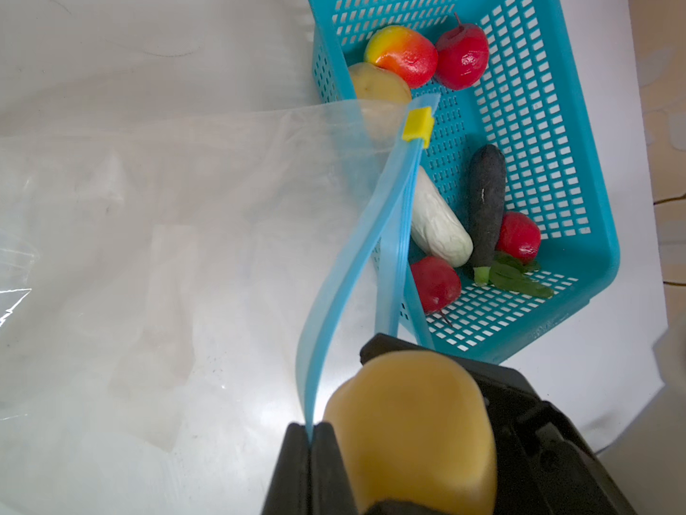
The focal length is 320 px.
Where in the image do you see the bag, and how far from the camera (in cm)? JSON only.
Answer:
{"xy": [76, 271], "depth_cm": 25.3}

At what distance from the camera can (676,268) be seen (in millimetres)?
634

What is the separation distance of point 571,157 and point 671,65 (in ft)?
1.39

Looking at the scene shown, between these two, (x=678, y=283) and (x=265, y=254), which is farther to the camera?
(x=678, y=283)

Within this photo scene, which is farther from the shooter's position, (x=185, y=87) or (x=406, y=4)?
(x=406, y=4)

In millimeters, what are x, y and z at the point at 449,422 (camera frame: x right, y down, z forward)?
(31, 47, 100)

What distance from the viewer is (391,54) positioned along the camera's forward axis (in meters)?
0.34

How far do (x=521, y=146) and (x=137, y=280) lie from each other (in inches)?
17.20

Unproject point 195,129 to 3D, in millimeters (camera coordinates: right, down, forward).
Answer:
(-143, -115, 295)

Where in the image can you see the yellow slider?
[417, 124]

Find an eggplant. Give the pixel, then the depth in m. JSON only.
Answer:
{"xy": [487, 201], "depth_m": 0.387}

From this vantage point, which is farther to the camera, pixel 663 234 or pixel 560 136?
pixel 663 234

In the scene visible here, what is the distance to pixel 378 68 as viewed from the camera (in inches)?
12.65

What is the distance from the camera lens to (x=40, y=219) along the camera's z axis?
0.24m

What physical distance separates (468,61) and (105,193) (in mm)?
387

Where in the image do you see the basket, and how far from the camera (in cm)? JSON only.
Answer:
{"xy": [537, 137], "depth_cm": 38.4}

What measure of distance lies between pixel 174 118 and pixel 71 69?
0.09 meters

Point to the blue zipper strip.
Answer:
[348, 251]

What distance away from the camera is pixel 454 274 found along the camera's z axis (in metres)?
0.34

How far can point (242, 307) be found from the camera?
31.0 centimetres

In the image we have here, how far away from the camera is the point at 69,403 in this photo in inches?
9.80

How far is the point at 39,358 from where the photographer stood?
9.49 inches

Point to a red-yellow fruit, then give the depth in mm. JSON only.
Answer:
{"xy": [401, 55], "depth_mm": 338}
